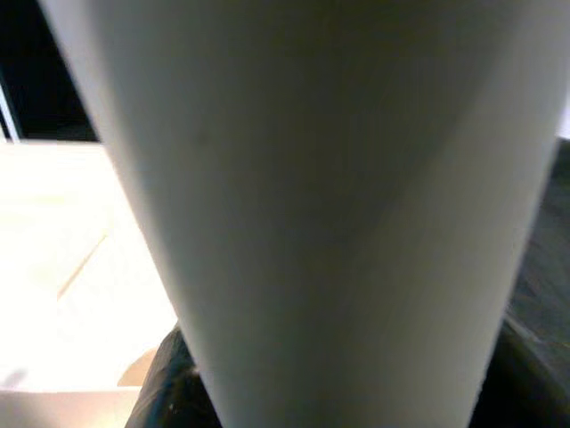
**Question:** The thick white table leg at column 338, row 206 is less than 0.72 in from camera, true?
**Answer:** No

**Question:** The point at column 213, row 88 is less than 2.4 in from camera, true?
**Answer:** Yes

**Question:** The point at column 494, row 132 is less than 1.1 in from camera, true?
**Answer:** No

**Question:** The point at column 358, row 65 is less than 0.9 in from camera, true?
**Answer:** No

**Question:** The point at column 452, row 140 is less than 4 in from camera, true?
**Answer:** Yes

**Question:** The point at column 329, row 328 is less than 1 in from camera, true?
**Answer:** No

